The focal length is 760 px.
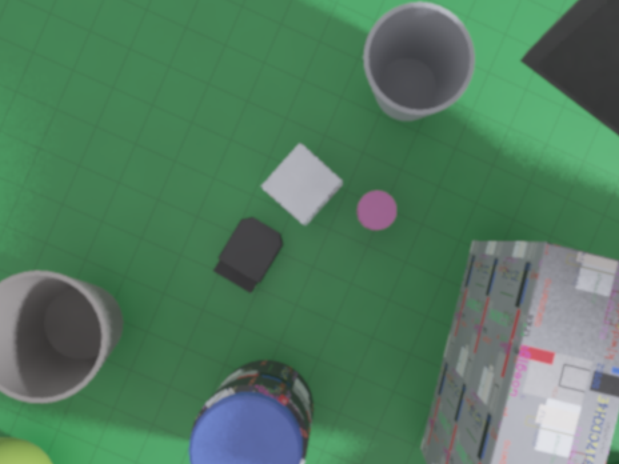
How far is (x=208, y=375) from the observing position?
0.579 metres

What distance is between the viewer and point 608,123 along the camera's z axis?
46.7cm

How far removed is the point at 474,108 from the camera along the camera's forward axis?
57.2cm

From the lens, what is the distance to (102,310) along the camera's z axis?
1.659 feet

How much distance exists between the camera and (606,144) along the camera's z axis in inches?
22.35

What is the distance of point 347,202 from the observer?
0.576 m

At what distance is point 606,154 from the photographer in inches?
22.35

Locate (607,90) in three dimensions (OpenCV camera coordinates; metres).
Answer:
(0.169, -0.081, 0.423)

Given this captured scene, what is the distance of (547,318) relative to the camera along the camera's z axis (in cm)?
36.2

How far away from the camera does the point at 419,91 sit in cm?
57.0
